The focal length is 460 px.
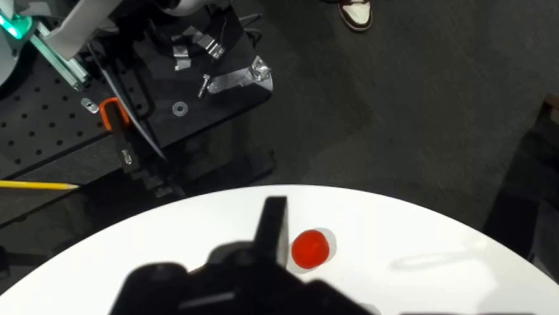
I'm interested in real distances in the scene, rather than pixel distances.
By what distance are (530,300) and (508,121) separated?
0.942 m

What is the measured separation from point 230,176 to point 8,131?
0.795m

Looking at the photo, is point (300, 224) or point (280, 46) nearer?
point (300, 224)

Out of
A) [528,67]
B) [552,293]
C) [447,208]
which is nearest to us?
[552,293]

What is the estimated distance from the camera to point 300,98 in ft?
4.604

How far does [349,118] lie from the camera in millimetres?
1380

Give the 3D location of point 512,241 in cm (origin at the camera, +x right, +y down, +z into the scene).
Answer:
(66.3, 24.1, 126.5)

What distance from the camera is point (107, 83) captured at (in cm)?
59.9

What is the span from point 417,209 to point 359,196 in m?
0.076

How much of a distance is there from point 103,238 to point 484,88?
1.199 m

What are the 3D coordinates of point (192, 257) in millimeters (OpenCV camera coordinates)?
(-104, 121, 577)

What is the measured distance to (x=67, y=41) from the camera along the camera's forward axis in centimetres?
48.4

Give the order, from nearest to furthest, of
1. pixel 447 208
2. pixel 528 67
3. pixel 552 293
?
pixel 552 293, pixel 447 208, pixel 528 67

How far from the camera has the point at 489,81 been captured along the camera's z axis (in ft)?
4.538

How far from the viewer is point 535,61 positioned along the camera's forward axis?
4.562 feet

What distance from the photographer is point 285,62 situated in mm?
1430

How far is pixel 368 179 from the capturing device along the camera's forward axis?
133.4 centimetres

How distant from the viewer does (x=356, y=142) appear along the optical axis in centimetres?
136.3

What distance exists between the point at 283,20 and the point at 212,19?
87.5 centimetres

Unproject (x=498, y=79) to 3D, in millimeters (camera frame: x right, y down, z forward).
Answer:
(682, -244, 1383)

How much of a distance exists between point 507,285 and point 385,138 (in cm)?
84.3

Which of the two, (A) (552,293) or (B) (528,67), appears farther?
(B) (528,67)

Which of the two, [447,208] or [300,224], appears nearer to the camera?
[300,224]
